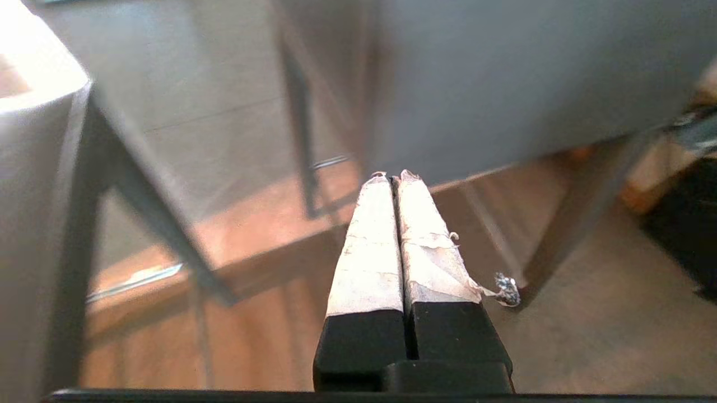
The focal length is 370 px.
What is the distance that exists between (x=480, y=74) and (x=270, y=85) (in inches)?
46.87

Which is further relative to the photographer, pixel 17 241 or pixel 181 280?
pixel 181 280

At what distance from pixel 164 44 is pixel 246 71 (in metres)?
0.418

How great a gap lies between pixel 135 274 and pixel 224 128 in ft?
1.775

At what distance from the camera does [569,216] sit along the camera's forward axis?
54.9 centimetres

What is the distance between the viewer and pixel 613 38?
0.282 metres

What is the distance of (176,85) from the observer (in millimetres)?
1312

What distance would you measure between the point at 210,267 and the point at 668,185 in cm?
102.6

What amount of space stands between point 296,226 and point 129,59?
1076mm

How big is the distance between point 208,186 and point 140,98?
1.707 ft

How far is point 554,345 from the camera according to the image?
0.785 m

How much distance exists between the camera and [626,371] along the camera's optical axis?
2.472 feet

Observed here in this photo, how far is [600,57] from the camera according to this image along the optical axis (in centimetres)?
29.4

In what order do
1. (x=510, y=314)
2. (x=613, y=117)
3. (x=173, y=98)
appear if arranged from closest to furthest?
(x=613, y=117) → (x=510, y=314) → (x=173, y=98)

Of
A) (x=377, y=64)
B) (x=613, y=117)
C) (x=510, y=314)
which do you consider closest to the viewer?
(x=377, y=64)

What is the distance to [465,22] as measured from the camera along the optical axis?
0.232 meters

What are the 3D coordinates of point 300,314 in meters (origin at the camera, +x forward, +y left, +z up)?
(0.814, 0.136, -0.242)

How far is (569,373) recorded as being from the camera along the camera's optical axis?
2.456ft

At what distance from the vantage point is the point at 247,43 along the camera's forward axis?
4.912ft

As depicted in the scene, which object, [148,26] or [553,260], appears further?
[148,26]

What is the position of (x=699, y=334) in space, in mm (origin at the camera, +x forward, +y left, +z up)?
(807, -758, -285)

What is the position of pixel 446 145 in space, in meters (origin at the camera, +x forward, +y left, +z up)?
(0.319, -0.074, 0.054)

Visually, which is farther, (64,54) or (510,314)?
(64,54)
